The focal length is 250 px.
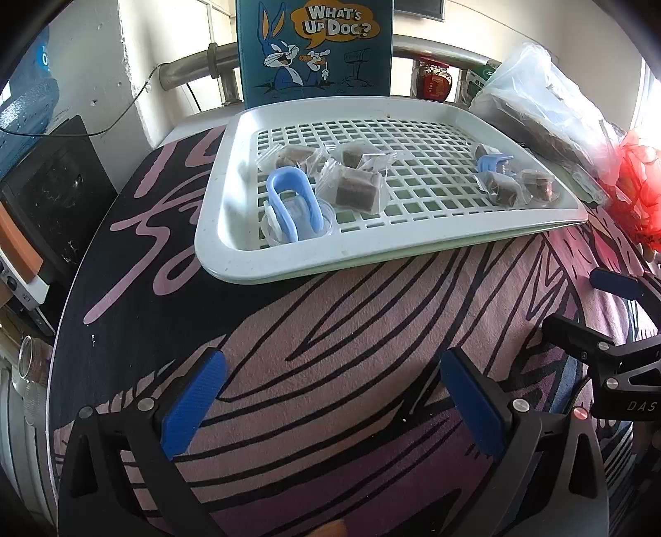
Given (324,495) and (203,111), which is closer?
(324,495)

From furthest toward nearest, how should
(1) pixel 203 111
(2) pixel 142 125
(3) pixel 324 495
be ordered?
(1) pixel 203 111 → (2) pixel 142 125 → (3) pixel 324 495

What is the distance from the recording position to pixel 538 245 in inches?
6.21

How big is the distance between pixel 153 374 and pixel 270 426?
0.070 m

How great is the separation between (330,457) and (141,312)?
5.26 inches

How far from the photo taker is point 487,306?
0.128 m

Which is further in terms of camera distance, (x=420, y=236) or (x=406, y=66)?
(x=406, y=66)

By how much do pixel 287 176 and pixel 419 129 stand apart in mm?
219

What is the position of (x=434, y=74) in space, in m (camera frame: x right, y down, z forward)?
(0.208, -0.410, 0.360)

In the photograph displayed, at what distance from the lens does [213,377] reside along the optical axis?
0.312 ft

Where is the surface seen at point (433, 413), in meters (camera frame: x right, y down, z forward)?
(0.046, 0.061, 0.096)

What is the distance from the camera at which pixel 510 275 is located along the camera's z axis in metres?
0.140

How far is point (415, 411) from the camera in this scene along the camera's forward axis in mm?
97

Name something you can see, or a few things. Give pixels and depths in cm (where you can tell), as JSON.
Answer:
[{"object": "white slotted tray", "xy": [223, 252], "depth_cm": 10.5}, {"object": "small blue clip", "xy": [494, 162], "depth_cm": 16.8}, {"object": "blue cartoon box", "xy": [316, 46]}, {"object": "large blue clip", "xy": [280, 206], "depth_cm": 12.0}, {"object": "black speaker", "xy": [50, 198]}]

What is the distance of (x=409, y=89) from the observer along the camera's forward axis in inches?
17.91

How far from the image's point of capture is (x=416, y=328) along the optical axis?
122 mm

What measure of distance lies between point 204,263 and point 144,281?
7.9 centimetres

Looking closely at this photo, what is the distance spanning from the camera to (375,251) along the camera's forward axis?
0.334 ft
